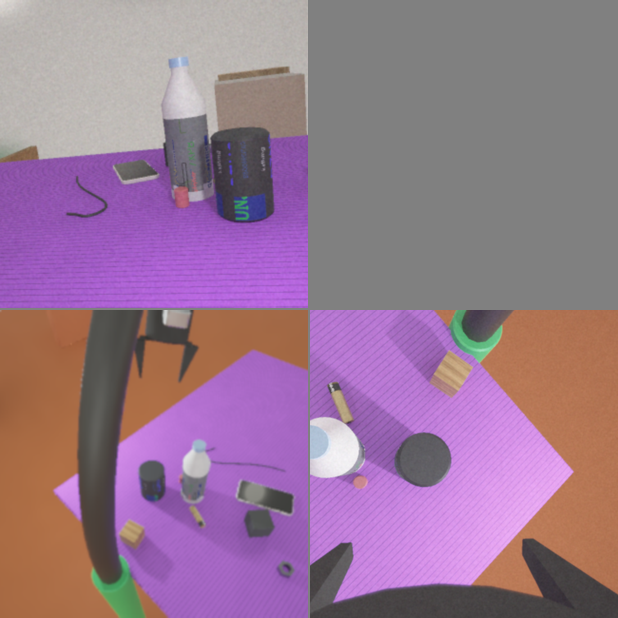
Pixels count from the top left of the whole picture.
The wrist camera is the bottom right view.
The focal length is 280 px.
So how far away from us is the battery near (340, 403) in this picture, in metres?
Maybe 0.425 meters.
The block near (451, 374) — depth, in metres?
Close to 0.447 meters.
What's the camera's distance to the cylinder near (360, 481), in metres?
That's 0.423 meters.
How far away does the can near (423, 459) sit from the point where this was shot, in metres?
It's about 0.369 meters away.
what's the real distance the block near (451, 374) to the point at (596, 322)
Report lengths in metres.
It comes to 1.600 meters.
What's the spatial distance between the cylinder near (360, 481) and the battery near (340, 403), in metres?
Estimated: 0.127 meters.
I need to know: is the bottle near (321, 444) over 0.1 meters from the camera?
yes
